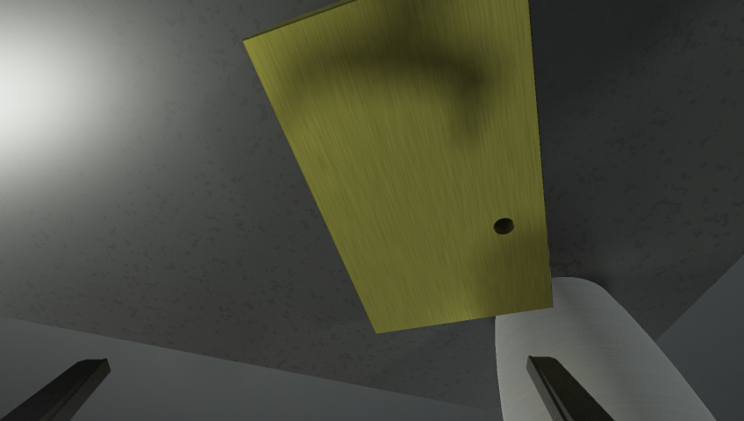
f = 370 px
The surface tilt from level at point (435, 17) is 0 deg.
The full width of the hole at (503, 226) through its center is 0.9 cm.
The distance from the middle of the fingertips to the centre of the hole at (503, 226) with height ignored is 6.4 cm.
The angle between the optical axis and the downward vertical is 33 deg.
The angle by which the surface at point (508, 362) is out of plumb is 6 deg.
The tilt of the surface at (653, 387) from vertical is 2 deg.
